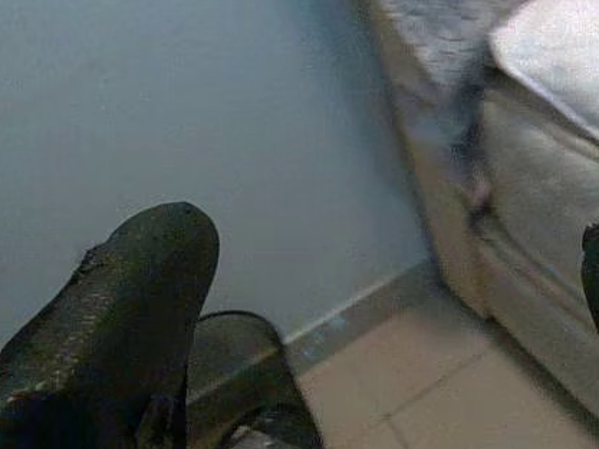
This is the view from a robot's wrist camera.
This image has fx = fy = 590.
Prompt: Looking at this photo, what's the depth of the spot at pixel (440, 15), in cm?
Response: 58.8

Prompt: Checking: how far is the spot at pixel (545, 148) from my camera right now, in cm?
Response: 57.6

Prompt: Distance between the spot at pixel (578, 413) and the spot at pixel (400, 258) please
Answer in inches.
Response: 13.7

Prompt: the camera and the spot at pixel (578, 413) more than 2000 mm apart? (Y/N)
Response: N.

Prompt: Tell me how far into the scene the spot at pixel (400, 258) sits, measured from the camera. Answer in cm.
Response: 95.6

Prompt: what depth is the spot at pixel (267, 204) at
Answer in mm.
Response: 856

